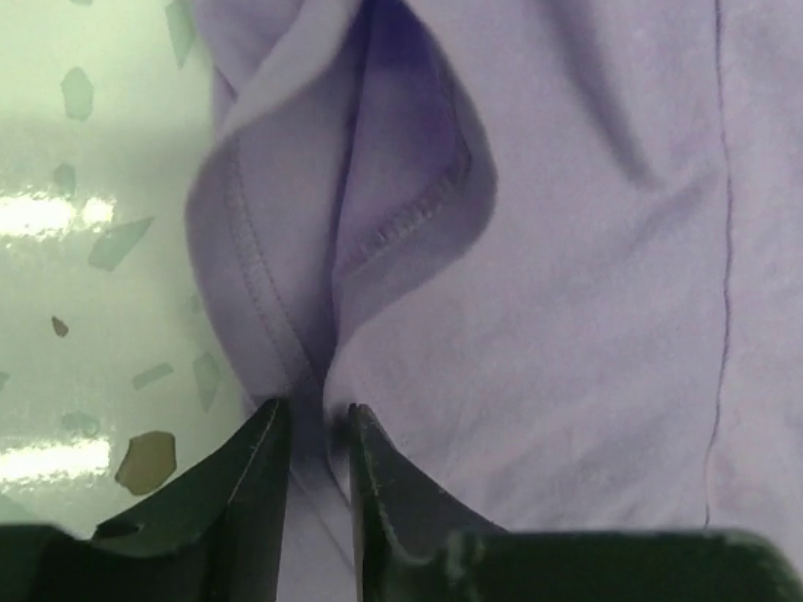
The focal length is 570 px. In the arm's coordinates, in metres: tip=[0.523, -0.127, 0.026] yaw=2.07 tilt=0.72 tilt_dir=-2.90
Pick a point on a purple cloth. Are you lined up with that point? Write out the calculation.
Purple cloth: pixel (496, 212)
Where the gripper would land if it went straight down: (313, 406)
Gap right in the image: about 0.050 m
Gap up in the image: about 0.051 m
Image right, in the arm's axes = (cos(yaw), sin(yaw)) = (cos(2.07), sin(2.07)) = (-0.479, 0.878)
Image up, in the arm's axes = (-sin(yaw), cos(yaw)) = (-0.878, -0.479)
Move = gap right * image right + gap up * image up = 0.050 * (-0.479, 0.878) + 0.051 * (-0.878, -0.479) = (-0.069, 0.019) m
Goal = tip + move = (0.523, -0.127) + (-0.069, 0.019) = (0.454, -0.108) m
Distance to move = sqrt((-0.069)^2 + 0.019^2) = 0.072 m
Lined up (within 0.02 m)? 0.072 >= 0.02, so no
